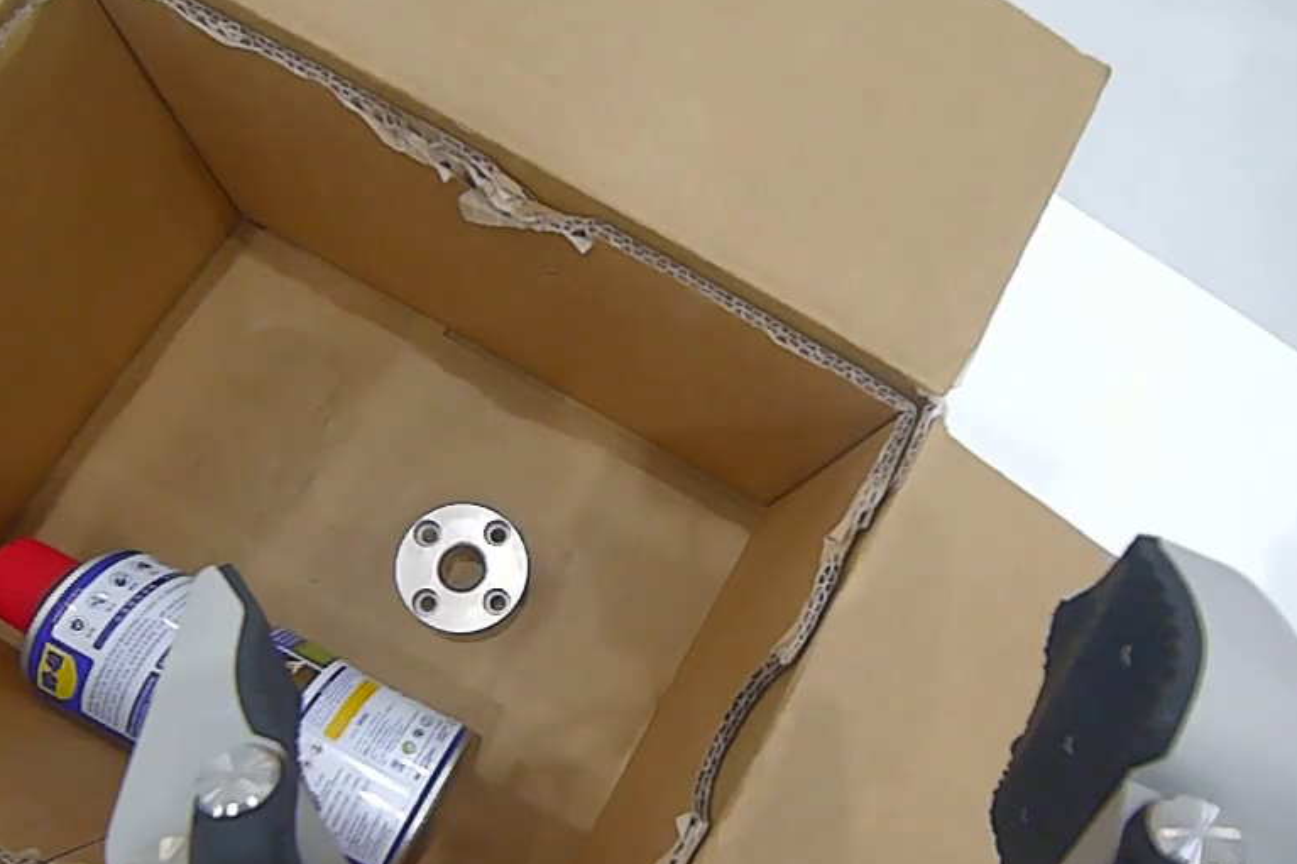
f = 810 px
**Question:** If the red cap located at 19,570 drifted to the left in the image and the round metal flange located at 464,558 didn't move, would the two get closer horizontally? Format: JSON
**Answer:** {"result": "no"}

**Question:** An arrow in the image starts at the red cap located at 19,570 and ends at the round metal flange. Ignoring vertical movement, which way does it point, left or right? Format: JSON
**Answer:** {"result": "right"}

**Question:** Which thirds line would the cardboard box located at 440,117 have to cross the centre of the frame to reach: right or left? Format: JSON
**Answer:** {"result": "right"}

